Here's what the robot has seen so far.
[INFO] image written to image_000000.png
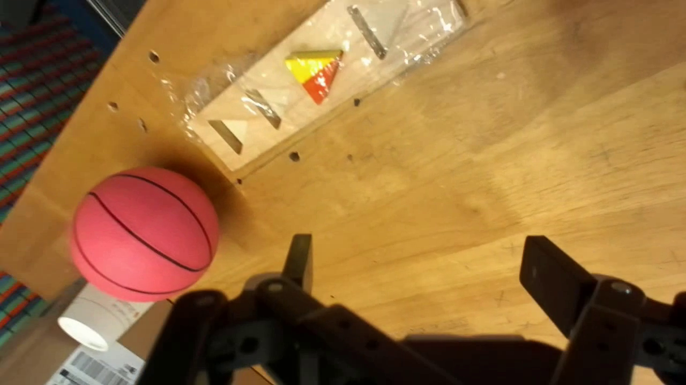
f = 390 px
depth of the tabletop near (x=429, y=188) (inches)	11.9
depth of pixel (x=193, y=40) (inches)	11.3
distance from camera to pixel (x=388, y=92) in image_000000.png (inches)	10.4
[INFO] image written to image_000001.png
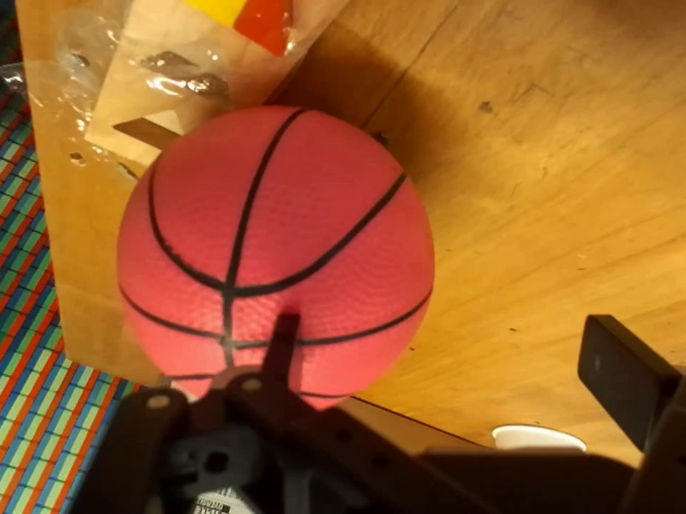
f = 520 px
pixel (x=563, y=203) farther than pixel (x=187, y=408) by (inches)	4.7
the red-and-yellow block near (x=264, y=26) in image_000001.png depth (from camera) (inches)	6.1
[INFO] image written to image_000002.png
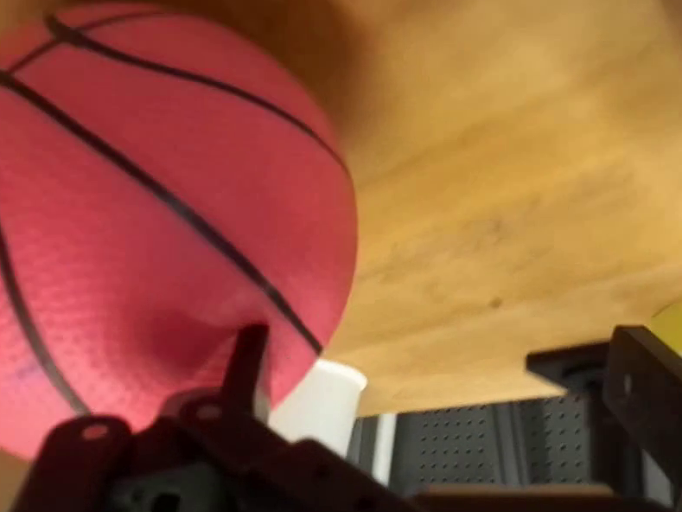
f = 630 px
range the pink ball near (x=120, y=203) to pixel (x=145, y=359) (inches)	1.3
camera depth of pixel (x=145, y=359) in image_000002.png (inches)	5.3
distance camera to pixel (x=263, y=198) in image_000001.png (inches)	6.1
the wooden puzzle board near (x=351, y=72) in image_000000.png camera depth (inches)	9.7
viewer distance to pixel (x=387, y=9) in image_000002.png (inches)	6.4
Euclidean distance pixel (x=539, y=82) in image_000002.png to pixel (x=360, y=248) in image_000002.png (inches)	4.8
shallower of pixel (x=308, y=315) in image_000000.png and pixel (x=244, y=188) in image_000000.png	pixel (x=308, y=315) in image_000000.png
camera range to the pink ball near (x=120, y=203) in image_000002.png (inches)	5.1
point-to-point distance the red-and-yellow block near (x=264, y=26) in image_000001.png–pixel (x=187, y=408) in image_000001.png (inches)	4.3
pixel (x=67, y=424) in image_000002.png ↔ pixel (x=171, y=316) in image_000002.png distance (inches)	1.4
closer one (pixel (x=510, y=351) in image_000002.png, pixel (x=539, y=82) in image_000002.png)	pixel (x=539, y=82) in image_000002.png
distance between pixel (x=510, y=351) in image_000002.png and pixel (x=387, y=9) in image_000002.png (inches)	10.1
